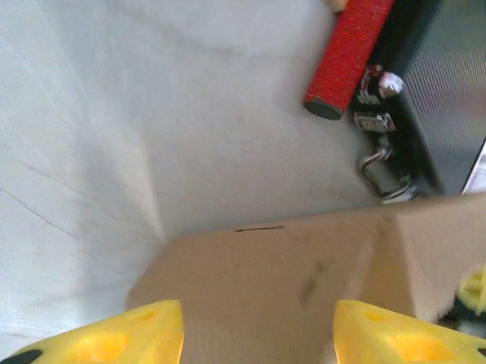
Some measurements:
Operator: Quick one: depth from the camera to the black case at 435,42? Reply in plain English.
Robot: Depth: 30.6 cm.
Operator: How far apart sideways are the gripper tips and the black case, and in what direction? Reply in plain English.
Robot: It comes to 17.3 cm right.
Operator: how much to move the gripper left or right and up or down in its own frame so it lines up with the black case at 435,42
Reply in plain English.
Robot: The in-plane displacement from the gripper axis to the black case at 435,42 amounts to 17.3 cm right and 7.2 cm up.
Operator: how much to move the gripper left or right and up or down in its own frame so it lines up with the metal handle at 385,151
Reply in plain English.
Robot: The gripper should go 14.8 cm right and 4.1 cm down.
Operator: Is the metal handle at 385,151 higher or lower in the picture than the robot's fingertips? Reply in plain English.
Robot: In the picture, the metal handle at 385,151 appears higher than the robot's fingertips.
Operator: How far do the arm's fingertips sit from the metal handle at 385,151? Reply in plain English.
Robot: That's about 32.3 cm.
